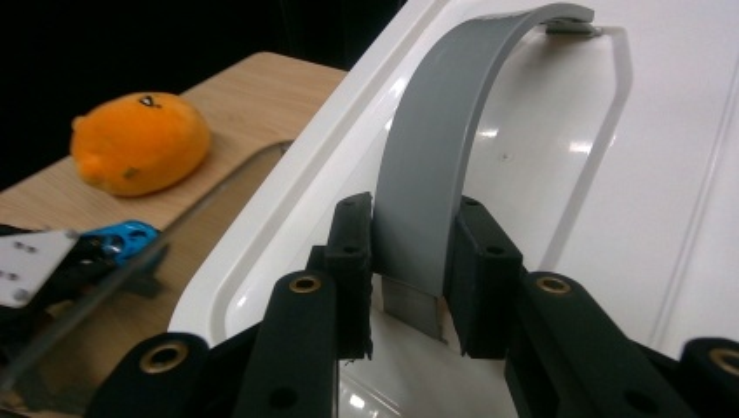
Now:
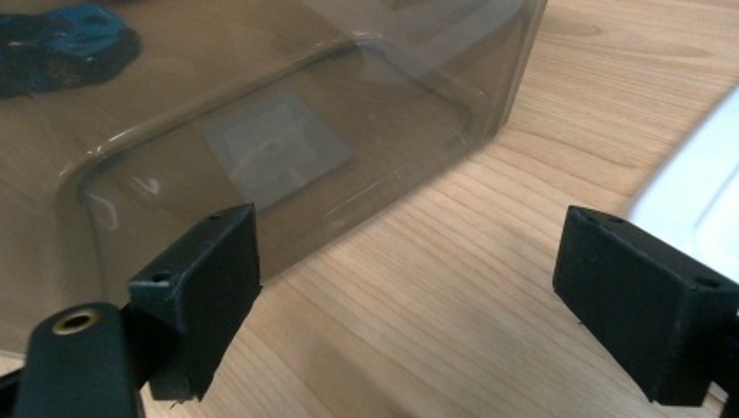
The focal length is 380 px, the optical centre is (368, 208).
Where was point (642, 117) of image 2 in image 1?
hidden
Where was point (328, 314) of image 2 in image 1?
out of view
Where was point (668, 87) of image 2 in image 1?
hidden
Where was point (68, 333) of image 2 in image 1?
on the gripper
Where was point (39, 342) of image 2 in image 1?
on the gripper
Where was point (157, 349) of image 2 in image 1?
on the gripper
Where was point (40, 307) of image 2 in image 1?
out of view
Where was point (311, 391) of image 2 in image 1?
out of view
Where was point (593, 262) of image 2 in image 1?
on the gripper
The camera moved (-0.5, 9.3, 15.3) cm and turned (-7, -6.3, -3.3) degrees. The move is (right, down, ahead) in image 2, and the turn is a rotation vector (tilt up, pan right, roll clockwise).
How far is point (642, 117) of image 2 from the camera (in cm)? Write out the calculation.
Match in image 1: hidden, so can't triangulate
Estimated depth ≈ 16.4 cm
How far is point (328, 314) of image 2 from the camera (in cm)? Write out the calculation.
Match in image 1: out of view, so can't triangulate
Estimated depth ≈ 12.6 cm
